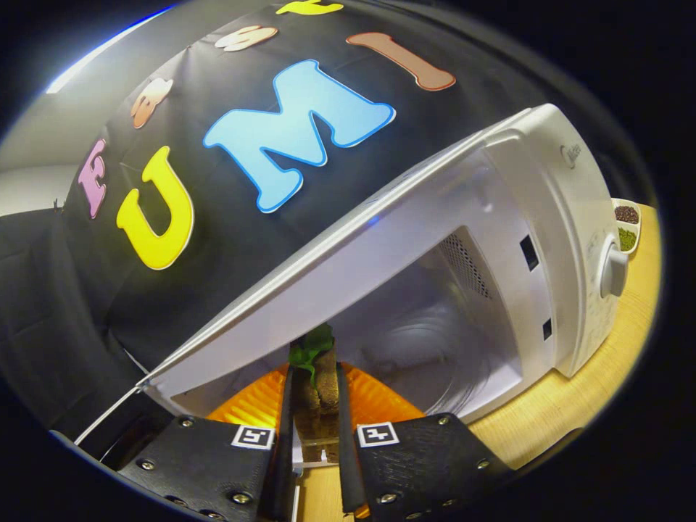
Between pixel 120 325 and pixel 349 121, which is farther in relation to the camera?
pixel 120 325

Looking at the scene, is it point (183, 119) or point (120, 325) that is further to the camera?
point (120, 325)

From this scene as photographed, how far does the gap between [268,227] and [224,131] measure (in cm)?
27.7

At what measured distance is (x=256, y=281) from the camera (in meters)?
0.479

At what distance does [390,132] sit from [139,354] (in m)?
1.077

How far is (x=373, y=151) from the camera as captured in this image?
0.409m

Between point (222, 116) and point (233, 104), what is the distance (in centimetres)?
4.3

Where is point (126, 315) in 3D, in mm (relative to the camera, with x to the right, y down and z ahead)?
(-715, 198, 503)

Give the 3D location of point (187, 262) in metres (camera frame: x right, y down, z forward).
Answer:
(-0.374, -0.001, 0.467)

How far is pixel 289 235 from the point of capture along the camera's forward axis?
1.485ft

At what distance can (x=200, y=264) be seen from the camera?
468mm

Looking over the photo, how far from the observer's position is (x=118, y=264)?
46.8 cm

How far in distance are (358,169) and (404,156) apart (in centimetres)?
9.6

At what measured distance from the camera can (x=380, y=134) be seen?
0.399m

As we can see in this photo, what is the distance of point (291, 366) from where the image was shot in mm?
121

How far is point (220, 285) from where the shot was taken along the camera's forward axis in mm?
481

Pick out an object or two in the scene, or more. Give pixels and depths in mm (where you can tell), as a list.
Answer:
- microwave [520,239]
- food [317,377]: 117 mm
- white dish [628,226]
- light wooden table [577,405]
- vent grille [463,265]
- round turntable [433,356]
